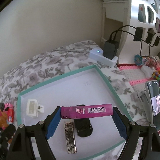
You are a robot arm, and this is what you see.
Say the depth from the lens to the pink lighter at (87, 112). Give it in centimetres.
I'd estimate 10.1 cm.
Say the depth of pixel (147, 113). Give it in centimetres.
I'd estimate 14.2 cm.
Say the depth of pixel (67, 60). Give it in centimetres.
I'd estimate 31.1 cm.
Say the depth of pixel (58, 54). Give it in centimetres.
I'd estimate 35.4 cm.
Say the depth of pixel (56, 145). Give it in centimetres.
I'd estimate 12.7 cm.
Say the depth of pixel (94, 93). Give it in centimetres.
I'd estimate 20.6 cm.
